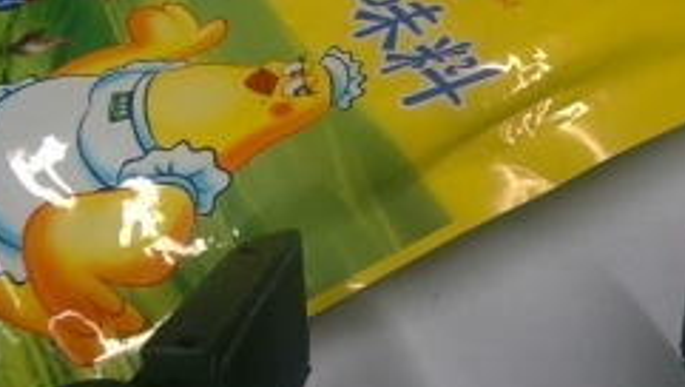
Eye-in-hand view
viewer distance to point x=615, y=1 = 126 millimeters
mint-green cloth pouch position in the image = Not in this picture
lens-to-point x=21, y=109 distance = 131 millimeters
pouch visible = True
